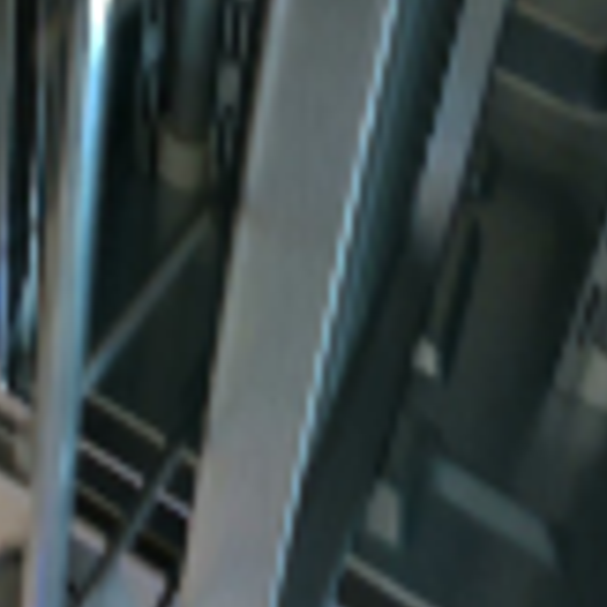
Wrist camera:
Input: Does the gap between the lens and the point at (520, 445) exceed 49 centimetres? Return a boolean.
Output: False
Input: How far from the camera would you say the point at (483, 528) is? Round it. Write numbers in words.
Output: Twenty-four centimetres.
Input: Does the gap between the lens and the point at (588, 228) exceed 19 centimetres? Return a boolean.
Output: True
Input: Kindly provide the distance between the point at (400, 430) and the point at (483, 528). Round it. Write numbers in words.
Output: Three centimetres.
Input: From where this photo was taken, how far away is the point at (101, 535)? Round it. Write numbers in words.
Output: Twenty-three centimetres.
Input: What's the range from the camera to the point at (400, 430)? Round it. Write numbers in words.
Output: Twenty-five centimetres.
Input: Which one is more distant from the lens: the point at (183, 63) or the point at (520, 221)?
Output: The point at (520, 221).
